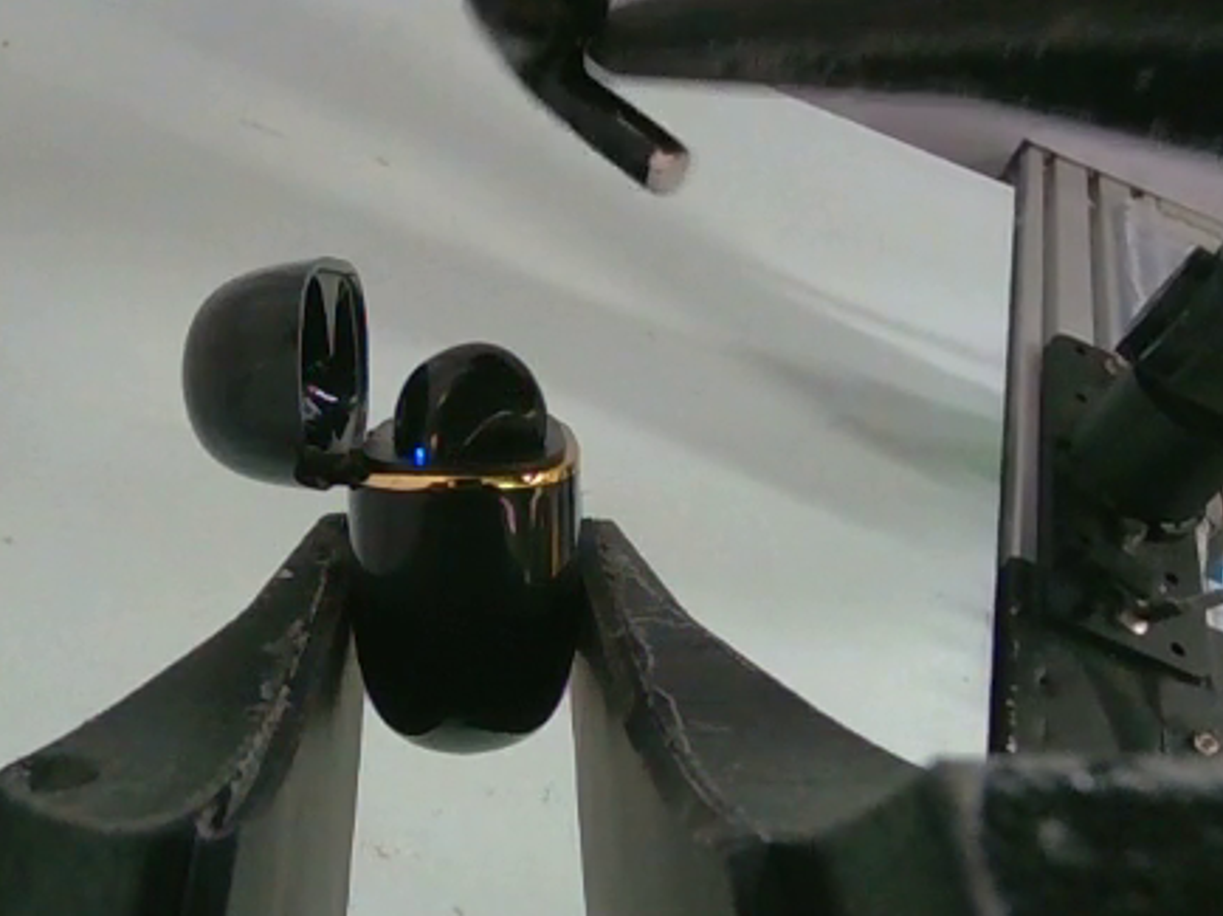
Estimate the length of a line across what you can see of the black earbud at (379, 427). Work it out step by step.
Real span ≈ 4.9 cm
Opposite edges: (276, 268), (557, 701)
Span in the image = √((557 − 276)² + (701 − 268)²) = 516 px
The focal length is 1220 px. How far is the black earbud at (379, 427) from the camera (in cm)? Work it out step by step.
Distance from the camera = focal length × real span ÷ span in the image = 1220 × 4.9 ÷ 516 = 11.6 cm
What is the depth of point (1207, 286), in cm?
46.0
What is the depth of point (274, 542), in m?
0.432
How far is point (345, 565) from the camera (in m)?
0.127
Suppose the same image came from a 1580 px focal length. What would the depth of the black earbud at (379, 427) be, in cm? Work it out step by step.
Distance from the camera = focal length × real span ÷ span in the image = 1580 × 4.9 ÷ 516 = 15.0 cm
